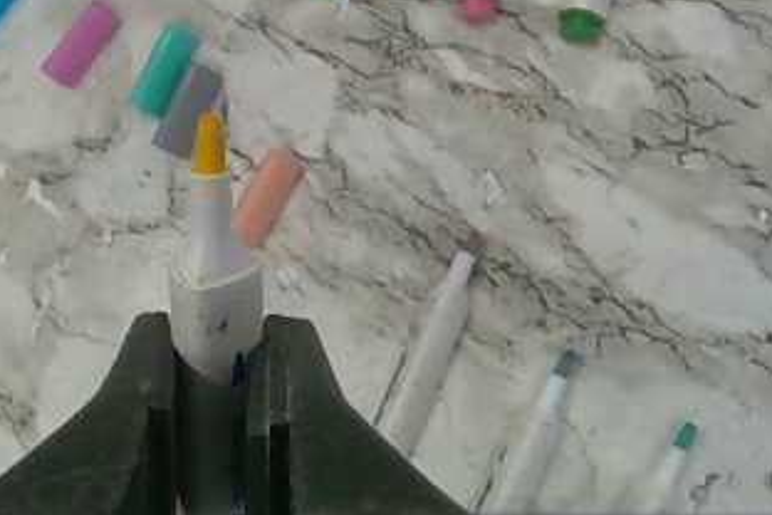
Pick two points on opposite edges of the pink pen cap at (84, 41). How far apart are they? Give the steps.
Actual span: about 3.2 cm
Opposite edges: (54, 80), (110, 8)
Span in pixels = sqrt((110 - 54)^2 + (80 - 8)^2) = 91 px
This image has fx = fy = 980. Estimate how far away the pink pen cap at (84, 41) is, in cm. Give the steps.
Distance from the camera = focal length * actual span / span in pixels = 980 * 3.2 / 91 = 34.5 cm
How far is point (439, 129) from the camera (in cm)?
29.3
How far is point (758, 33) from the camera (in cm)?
26.1
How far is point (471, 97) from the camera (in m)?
0.290
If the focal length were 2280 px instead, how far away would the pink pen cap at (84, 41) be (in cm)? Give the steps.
Distance from the camera = focal length * actual span / span in pixels = 2280 * 3.2 / 91 = 80.2 cm
